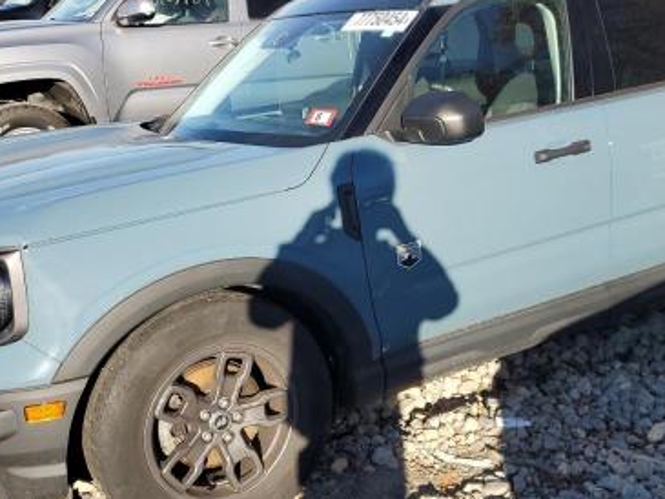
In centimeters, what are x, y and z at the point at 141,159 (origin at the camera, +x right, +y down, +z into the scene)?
(-68, -32, 302)

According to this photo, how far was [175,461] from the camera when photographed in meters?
2.79

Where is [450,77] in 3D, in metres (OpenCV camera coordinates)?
(0.46, -0.66, 3.16)

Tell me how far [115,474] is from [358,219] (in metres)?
1.12

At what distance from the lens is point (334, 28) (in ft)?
11.5

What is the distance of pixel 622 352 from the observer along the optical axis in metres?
4.24

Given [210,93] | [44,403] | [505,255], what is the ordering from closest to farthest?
[44,403] < [505,255] < [210,93]

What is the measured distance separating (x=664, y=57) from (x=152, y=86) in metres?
4.59

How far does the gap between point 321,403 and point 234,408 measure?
32cm

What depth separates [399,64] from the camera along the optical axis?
3048 millimetres

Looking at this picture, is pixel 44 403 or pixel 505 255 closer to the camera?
pixel 44 403

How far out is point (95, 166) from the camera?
117 inches

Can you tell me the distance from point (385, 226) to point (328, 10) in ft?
4.10

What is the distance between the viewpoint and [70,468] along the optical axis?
110 inches

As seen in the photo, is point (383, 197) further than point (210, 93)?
No

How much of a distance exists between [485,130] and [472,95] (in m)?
0.19

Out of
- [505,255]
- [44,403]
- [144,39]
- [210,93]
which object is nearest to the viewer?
[44,403]

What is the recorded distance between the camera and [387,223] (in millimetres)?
2924

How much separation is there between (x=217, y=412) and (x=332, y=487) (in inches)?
27.8

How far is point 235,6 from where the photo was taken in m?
7.38

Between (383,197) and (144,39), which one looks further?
(144,39)

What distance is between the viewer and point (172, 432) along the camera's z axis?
2.78 m

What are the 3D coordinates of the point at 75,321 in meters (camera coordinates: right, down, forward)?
(-0.75, 0.21, 2.52)
